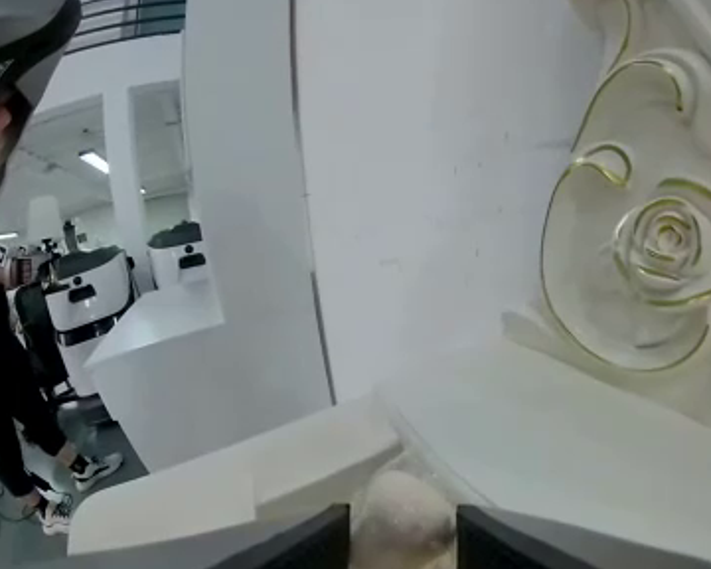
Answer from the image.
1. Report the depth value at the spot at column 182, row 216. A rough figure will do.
11 feet
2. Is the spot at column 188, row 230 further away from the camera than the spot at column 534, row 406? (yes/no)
yes
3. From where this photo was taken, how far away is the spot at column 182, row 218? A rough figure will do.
11 feet
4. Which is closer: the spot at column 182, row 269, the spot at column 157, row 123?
the spot at column 182, row 269
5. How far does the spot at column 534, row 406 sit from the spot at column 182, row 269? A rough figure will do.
7 feet
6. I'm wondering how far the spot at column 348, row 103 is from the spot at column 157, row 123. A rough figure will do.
11 feet
